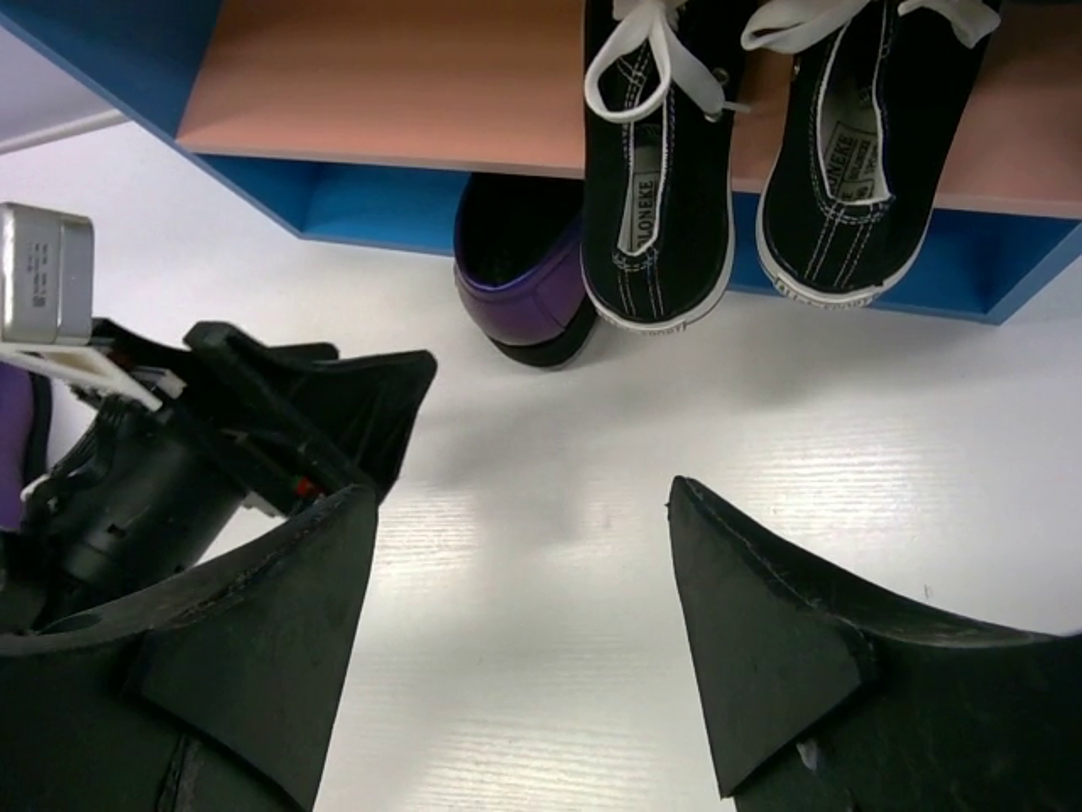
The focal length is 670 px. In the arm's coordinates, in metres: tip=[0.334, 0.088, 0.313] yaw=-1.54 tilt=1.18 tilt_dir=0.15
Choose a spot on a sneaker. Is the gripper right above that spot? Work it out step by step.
Sneaker: pixel (666, 60)
Going straight down, the gripper lands at: (671, 568)
Gap right in the picture ≈ 0.036 m
Gap up in the picture ≈ 0.156 m
Picture right, in the arm's axes = (cos(yaw), sin(yaw)) = (cos(-1.54), sin(-1.54)) = (0.031, -1.000)
Picture up, in the arm's axes = (-sin(yaw), cos(yaw)) = (1.000, 0.031)
Move = gap right * picture right + gap up * picture up = 0.036 * (0.031, -1.000) + 0.156 * (1.000, 0.031) = (0.157, -0.031) m
Goal = tip + move = (0.334, 0.088) + (0.157, -0.031) = (0.491, 0.057) m
Length of the move = sqrt(0.157^2 + (-0.031)^2) = 0.160 m
Lined up (within 0.02 m)? 0.160 >= 0.02, so no
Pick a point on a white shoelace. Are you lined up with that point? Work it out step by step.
White shoelace: pixel (786, 26)
Going straight down, the gripper lands at: (671, 568)
Gap right in the picture ≈ 0.076 m
Gap up in the picture ≈ 0.161 m
Picture right, in the arm's axes = (cos(yaw), sin(yaw)) = (cos(-1.54), sin(-1.54)) = (0.031, -1.000)
Picture up, in the arm's axes = (-sin(yaw), cos(yaw)) = (1.000, 0.031)
Move = gap right * picture right + gap up * picture up = 0.076 * (0.031, -1.000) + 0.161 * (1.000, 0.031) = (0.163, -0.071) m
Goal = tip + move = (0.334, 0.088) + (0.163, -0.071) = (0.497, 0.017) m
Length of the move = sqrt(0.163^2 + (-0.071)^2) = 0.178 m
Lined up (within 0.02 m)? 0.178 >= 0.02, so no
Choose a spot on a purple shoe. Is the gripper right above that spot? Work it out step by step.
Purple shoe: pixel (519, 224)
Going straight down, the gripper lands at: (671, 568)
Gap right in the picture ≈ -0.057 m
Gap up in the picture ≈ 0.177 m
Picture right, in the arm's axes = (cos(yaw), sin(yaw)) = (cos(-1.54), sin(-1.54)) = (0.031, -1.000)
Picture up, in the arm's axes = (-sin(yaw), cos(yaw)) = (1.000, 0.031)
Move = gap right * picture right + gap up * picture up = -0.057 * (0.031, -1.000) + 0.177 * (1.000, 0.031) = (0.175, 0.062) m
Goal = tip + move = (0.334, 0.088) + (0.175, 0.062) = (0.509, 0.150) m
Length of the move = sqrt(0.175^2 + 0.062^2) = 0.186 m
Lined up (within 0.02 m)? 0.186 >= 0.02, so no
